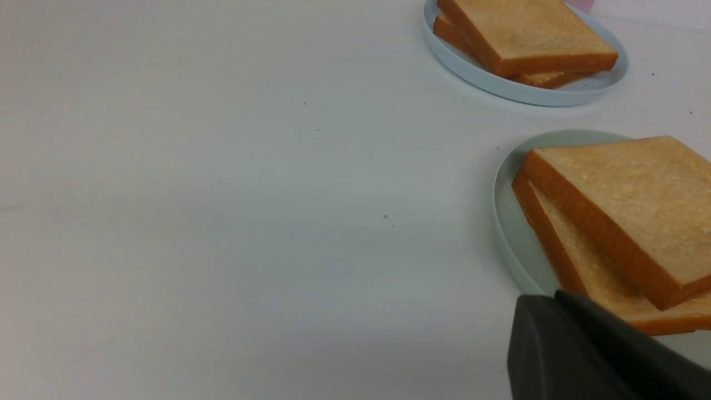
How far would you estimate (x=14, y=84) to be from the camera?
0.321 meters

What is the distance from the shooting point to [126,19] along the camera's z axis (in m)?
0.397

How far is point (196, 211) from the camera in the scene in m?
0.270

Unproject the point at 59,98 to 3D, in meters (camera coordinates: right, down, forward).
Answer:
(-0.188, -0.068, 0.318)

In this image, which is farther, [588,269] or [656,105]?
[656,105]

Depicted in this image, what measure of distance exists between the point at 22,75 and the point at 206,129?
12.9cm

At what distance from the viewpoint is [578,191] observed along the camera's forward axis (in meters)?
0.266

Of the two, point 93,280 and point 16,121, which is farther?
point 16,121

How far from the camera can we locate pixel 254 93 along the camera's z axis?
0.354 m

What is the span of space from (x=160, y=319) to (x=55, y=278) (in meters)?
0.053

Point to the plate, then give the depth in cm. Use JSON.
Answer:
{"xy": [507, 234], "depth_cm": 28.9}

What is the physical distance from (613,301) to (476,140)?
15.0 cm

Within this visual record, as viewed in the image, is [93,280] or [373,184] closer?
[93,280]

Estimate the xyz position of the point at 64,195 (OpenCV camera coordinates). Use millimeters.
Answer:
(-153, -6, 264)

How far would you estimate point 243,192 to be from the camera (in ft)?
0.935

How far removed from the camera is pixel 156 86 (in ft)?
1.121

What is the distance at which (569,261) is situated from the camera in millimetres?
263
